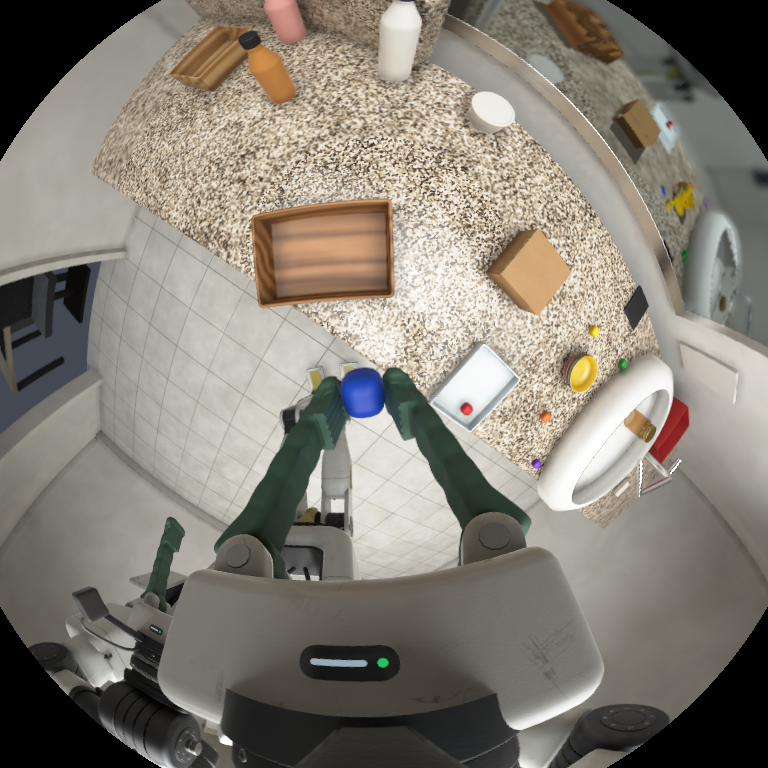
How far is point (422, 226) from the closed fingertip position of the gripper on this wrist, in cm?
42.8

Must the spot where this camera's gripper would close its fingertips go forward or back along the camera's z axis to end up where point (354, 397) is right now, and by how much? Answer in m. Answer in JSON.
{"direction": "back", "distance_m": 0.028}

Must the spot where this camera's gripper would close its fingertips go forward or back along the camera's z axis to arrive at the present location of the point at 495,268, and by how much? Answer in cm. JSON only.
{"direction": "forward", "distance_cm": 28.1}

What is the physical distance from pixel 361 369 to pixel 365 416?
0.03m

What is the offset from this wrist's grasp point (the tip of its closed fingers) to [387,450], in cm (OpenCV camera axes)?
(3.6, 45.0, 162.4)

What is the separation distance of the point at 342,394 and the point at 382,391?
0.02m

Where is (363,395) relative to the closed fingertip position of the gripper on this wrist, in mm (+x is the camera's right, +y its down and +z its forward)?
(1, -1, -29)

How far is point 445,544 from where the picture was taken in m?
2.39

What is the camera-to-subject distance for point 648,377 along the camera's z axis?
513 millimetres

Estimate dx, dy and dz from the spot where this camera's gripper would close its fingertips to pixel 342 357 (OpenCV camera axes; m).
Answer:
(-0.224, -0.158, 1.332)

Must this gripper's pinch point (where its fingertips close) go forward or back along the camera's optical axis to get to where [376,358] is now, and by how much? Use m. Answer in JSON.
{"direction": "forward", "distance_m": 0.392}

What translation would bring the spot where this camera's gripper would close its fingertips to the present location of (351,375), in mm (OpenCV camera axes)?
(-6, -12, -23)

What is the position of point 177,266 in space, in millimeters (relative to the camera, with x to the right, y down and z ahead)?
(-1282, -729, 1200)

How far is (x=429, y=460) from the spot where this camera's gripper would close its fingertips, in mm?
74

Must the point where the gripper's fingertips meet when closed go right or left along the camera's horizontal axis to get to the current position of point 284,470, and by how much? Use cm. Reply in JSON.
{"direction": "left", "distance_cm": 2.9}

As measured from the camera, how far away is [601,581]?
114.9 cm

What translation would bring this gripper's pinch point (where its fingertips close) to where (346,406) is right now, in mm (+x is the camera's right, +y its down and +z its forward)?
(-9, 6, -23)

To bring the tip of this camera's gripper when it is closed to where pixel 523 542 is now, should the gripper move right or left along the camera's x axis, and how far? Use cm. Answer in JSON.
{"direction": "right", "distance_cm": 5.0}

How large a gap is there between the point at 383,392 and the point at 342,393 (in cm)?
2.4

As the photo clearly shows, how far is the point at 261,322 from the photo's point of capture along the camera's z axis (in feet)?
4.58
